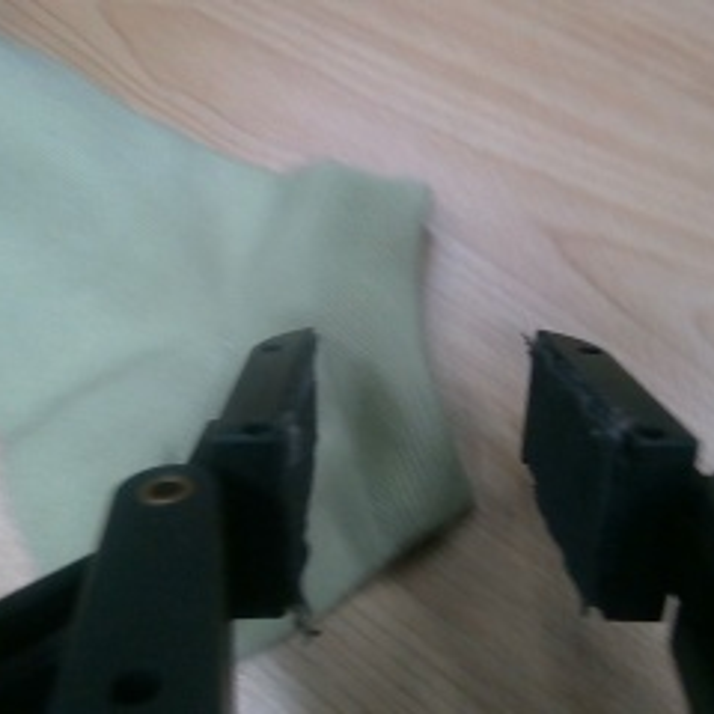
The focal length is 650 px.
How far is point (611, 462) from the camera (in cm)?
7.0
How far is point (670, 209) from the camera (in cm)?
12.9
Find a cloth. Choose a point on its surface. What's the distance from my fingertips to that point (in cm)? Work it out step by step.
Where the fingertips would meet: at (410, 394), depth ≈ 11.2 cm
Cloth: at (78, 260), depth ≈ 13.0 cm
Ahead = object depth - fingertip depth = 13.0 - 11.2 = 1.8 cm
Right of the fingertips ≈ -6.5 cm
Down from the fingertips ≈ -2.6 cm
Distance = sqrt(ahead^2 + right^2 + down^2) = sqrt(1.8^2 + (-6.5)^2 + (-2.6)^2) = 7.2 cm
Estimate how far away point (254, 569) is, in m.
0.075
